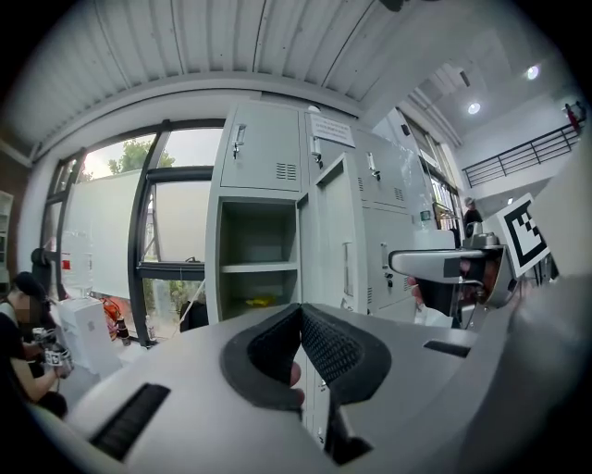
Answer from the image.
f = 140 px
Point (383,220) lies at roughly 536 mm from the camera.
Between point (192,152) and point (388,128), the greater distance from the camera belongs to point (388,128).
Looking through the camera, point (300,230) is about 427 mm away.
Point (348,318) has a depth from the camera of 76 mm.
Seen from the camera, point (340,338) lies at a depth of 61 mm.
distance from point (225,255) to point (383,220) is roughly 639 mm
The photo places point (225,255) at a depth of 459 mm.
